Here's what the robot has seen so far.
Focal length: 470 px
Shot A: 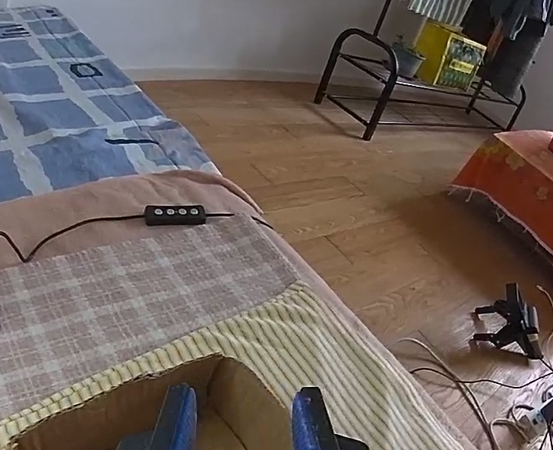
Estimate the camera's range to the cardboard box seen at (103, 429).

About 10.6 inches.

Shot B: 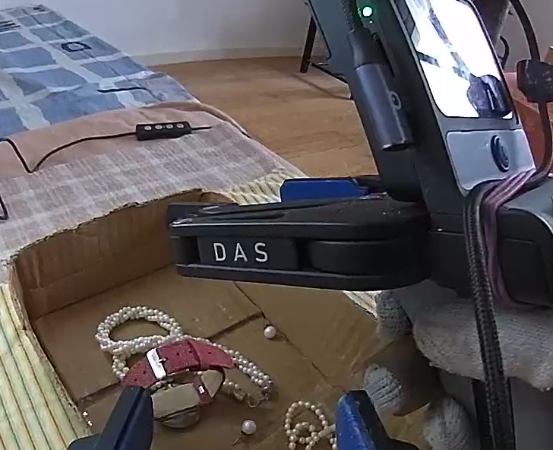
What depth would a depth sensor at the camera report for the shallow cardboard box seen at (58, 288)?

About 11.8 inches.

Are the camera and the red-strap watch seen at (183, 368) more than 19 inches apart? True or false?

False.

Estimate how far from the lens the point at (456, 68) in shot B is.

About 5.0 inches.

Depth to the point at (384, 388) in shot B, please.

About 5.4 inches.

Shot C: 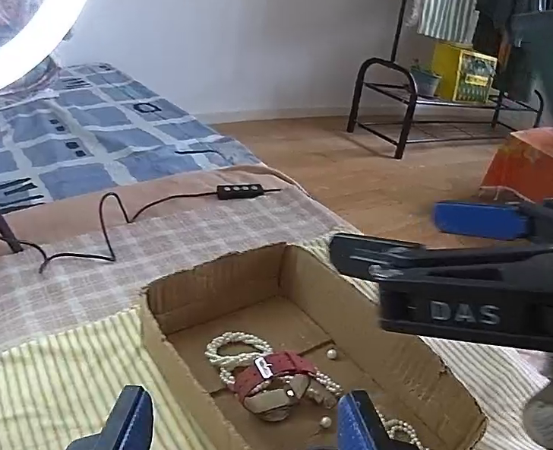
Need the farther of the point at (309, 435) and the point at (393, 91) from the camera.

The point at (393, 91).

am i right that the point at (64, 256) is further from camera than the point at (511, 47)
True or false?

False.

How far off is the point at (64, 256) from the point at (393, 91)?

About 71.0 inches.

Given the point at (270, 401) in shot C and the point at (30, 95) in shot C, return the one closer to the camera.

The point at (270, 401) in shot C.

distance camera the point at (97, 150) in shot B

About 20.0 inches.

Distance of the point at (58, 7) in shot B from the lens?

About 54.1 inches.

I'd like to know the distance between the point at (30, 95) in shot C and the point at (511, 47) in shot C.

About 90.0 inches.

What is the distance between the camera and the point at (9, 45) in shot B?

About 35.1 inches.

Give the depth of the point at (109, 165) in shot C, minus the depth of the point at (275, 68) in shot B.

-48.6 inches.

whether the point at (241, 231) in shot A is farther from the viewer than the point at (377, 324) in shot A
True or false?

False.

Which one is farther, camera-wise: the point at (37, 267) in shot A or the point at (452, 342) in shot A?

The point at (452, 342) in shot A.

